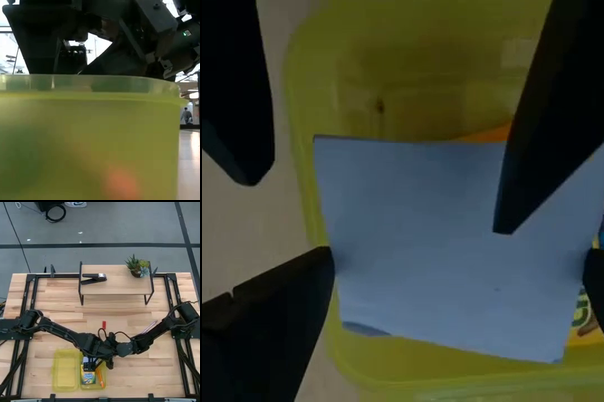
the pale block at pixel x=453, y=263 distance from fingertips	5 millimetres.
